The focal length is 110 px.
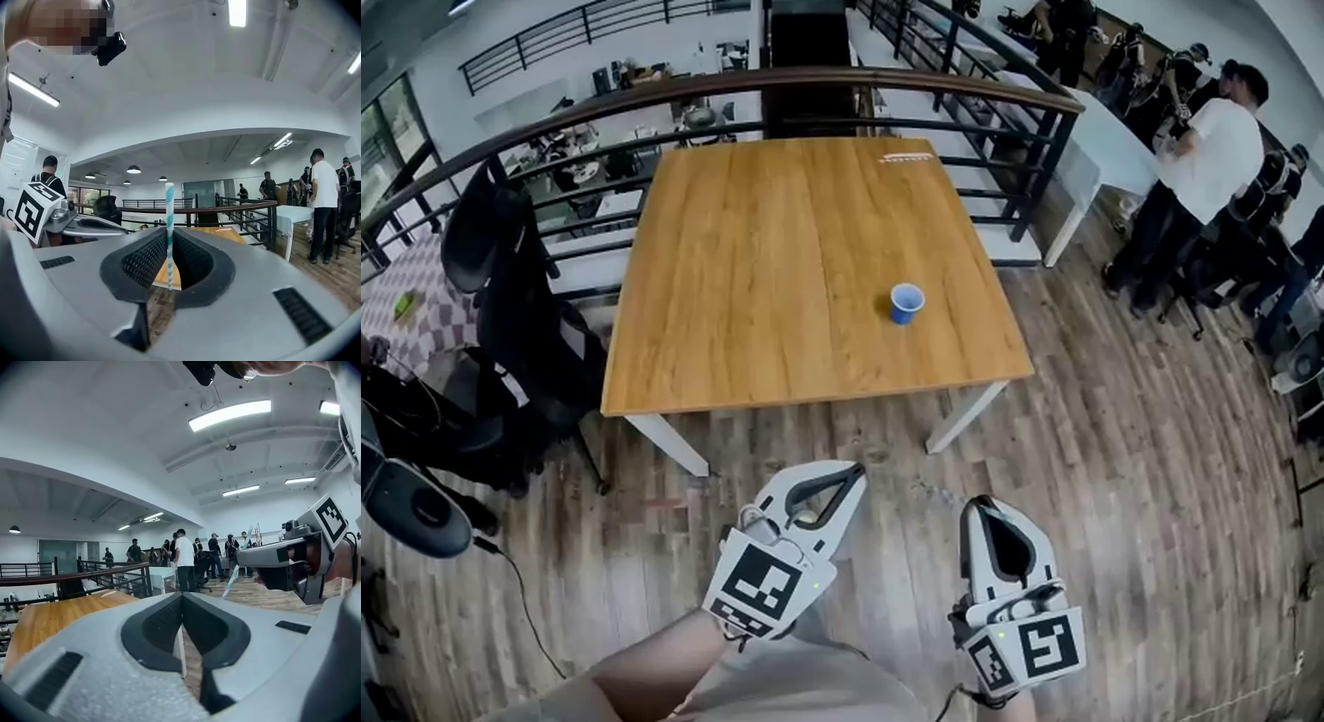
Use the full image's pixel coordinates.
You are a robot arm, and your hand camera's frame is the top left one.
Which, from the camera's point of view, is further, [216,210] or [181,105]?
[181,105]

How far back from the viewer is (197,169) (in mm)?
7345

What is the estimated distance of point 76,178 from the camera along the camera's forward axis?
453.8cm

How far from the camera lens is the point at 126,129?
2.00m

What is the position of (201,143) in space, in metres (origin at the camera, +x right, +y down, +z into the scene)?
(1.053, -1.785, 4.952)

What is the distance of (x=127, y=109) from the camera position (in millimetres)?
2094

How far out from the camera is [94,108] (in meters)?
2.24

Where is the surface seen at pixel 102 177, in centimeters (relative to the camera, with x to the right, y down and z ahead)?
(-457.3, -16.5, 535.1)

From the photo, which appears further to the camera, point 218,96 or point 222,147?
point 222,147

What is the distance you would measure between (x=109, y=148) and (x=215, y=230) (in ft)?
8.32

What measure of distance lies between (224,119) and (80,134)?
4158mm

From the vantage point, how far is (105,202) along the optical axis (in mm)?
916

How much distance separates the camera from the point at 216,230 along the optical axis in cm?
122.8

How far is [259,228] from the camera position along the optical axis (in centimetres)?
215.0

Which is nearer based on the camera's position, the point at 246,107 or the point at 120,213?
the point at 120,213

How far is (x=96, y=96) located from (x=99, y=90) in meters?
0.25

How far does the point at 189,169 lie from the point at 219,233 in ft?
21.21

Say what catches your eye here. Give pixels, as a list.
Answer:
- teal-and-white striped straw (169,212)
